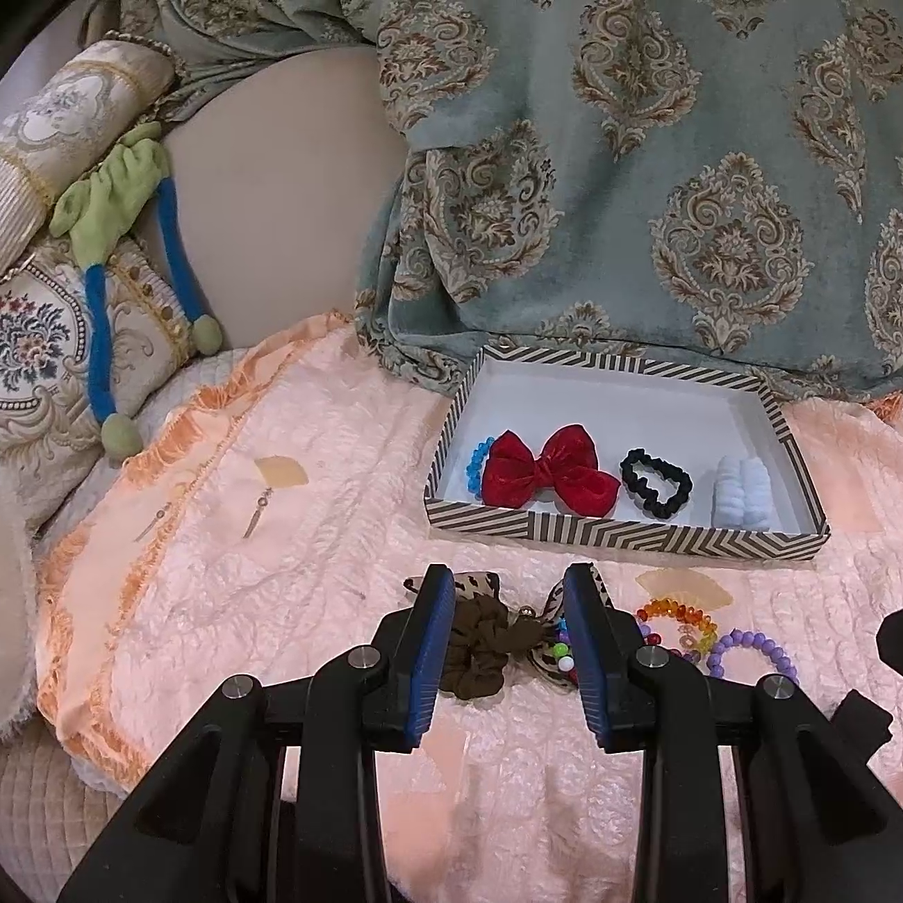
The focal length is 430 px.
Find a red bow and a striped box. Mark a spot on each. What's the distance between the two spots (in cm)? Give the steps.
Red bow: pixel (565, 465), depth ≈ 34.0 cm
Striped box: pixel (449, 515), depth ≈ 31.3 cm
Offset in the image plane ≈ 9.6 cm
Depth offset = 34.0 - 31.3 = 2.7 cm
Total distance = √(offset in the image plane² + depth offset²) = √(9.6² + 2.7²) = 10.0 cm
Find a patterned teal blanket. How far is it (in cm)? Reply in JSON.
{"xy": [816, 196], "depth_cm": 33.9}
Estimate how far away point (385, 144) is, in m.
0.43
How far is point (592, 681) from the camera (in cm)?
7.7
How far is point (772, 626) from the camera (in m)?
0.26
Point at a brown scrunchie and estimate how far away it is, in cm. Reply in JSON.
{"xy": [484, 638], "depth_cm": 22.8}
